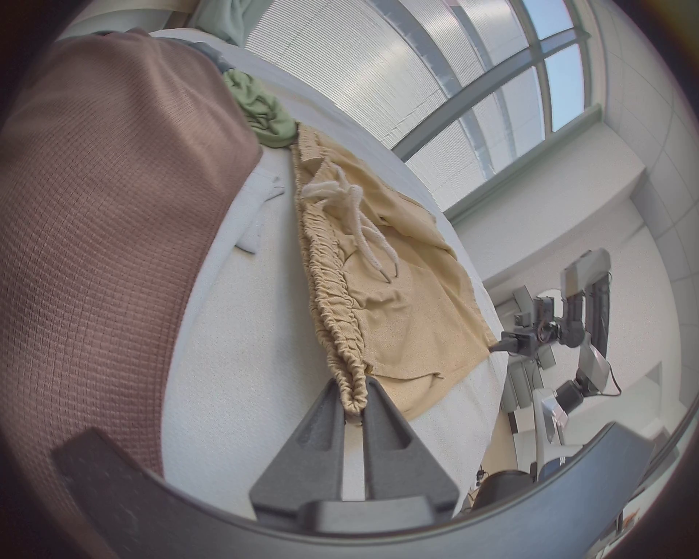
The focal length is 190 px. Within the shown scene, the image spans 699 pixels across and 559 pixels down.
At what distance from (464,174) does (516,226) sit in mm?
785

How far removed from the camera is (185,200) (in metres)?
0.063

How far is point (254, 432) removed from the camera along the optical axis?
0.203ft

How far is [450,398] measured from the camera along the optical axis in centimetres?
17.6

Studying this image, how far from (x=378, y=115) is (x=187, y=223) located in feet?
4.954

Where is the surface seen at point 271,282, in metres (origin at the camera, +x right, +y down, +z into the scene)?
(-0.046, 0.001, 0.106)

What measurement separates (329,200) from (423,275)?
0.562ft

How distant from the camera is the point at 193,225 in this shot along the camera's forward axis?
0.067 m

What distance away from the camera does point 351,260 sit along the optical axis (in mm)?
136

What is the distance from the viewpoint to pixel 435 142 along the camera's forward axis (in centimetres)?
122.7

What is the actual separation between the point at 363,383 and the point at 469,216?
240.4 centimetres

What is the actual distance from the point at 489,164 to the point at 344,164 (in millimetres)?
2188

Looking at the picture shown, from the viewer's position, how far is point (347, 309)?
3.99 inches

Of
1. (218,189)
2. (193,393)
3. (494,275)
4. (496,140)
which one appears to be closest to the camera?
(193,393)

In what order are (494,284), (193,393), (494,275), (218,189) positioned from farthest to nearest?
1. (494,284)
2. (494,275)
3. (218,189)
4. (193,393)

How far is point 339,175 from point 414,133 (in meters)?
1.555

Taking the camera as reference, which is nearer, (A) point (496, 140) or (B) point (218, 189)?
(B) point (218, 189)

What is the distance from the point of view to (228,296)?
85 millimetres

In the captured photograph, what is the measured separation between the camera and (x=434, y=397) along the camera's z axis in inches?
5.83

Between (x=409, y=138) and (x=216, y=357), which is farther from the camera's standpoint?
(x=409, y=138)

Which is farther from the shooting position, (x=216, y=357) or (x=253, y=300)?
(x=253, y=300)

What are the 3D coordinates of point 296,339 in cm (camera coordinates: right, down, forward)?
(-2.9, 3.3, 10.0)

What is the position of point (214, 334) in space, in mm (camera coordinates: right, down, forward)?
(-60, 25, 71)
